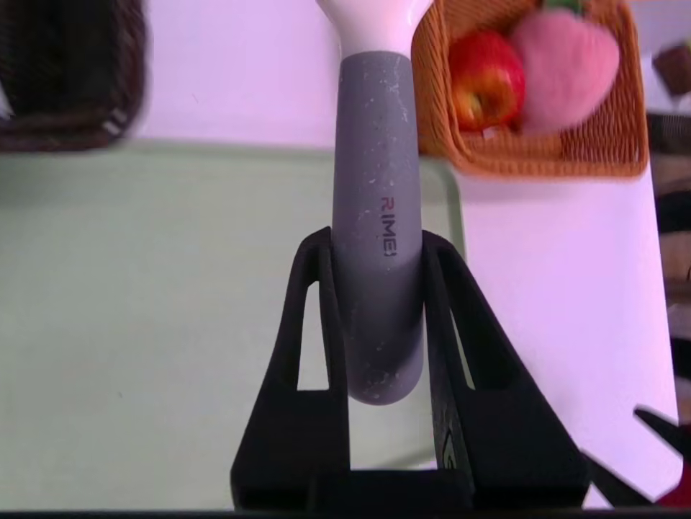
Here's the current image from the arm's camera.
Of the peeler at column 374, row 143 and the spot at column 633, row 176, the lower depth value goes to the peeler at column 374, row 143.
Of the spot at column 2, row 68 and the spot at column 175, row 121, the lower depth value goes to the spot at column 2, row 68.
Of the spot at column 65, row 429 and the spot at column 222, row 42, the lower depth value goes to the spot at column 65, row 429.
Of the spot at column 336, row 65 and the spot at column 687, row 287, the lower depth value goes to the spot at column 336, row 65.
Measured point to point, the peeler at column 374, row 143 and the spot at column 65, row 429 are 26.6 centimeters apart.
